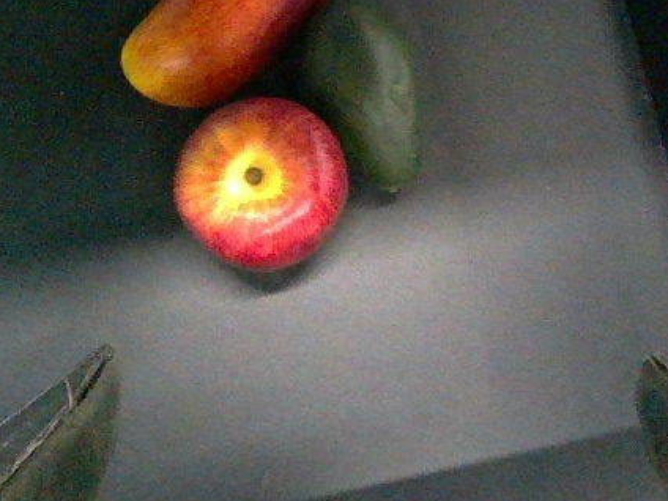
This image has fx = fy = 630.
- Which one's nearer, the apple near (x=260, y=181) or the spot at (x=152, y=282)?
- the apple near (x=260, y=181)
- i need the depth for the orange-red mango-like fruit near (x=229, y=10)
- around 27.5 centimeters
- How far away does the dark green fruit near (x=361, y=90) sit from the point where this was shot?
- around 27.7 centimeters
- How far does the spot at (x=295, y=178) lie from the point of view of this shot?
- around 25.5 centimeters
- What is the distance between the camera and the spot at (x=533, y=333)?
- around 31.7 centimeters
